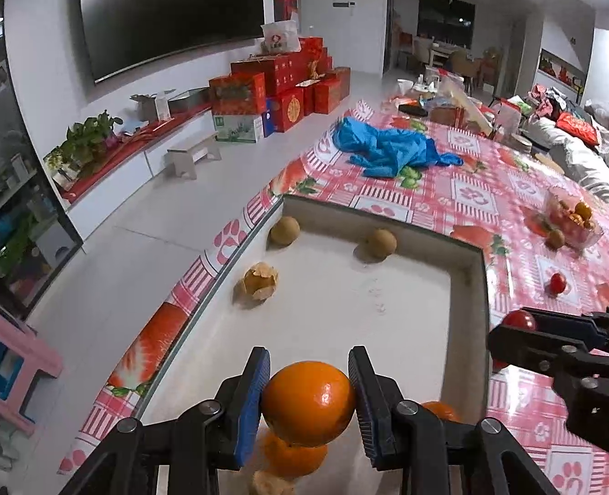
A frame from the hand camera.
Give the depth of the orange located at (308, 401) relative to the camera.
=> 8.2 centimetres
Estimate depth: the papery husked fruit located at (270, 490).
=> 10.8 centimetres
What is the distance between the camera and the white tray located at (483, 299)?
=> 19.6 centimetres
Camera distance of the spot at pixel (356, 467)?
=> 13.5 centimetres
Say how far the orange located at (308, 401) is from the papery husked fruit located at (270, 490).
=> 8.5 centimetres
